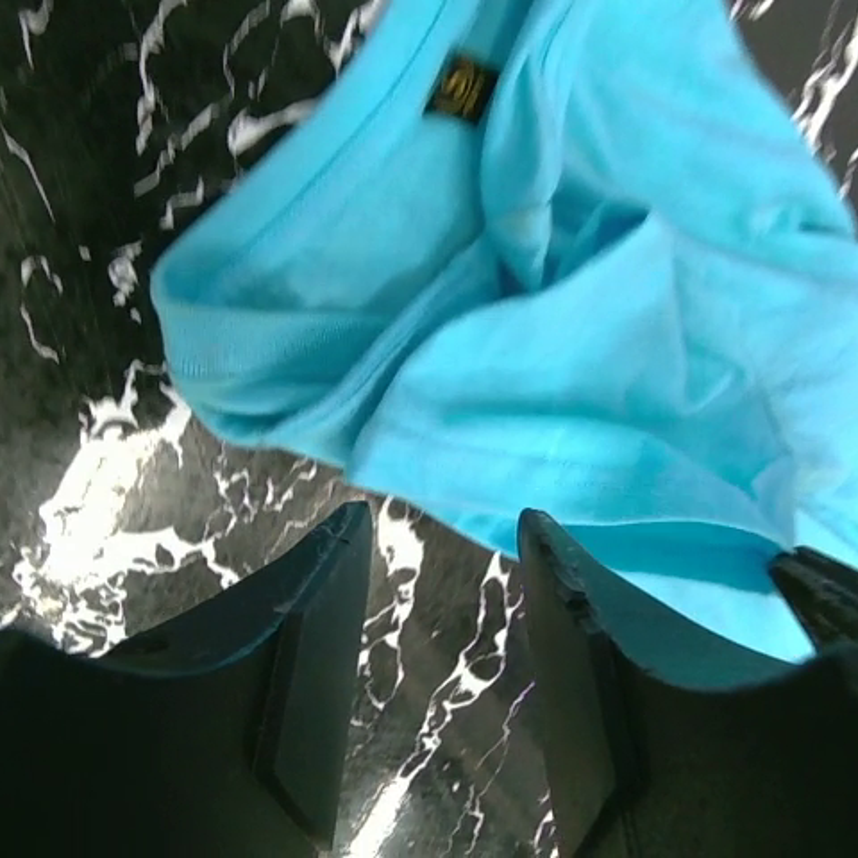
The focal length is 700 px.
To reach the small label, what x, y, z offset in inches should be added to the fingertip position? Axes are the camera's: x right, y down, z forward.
(0.2, -4.3, 1.3)
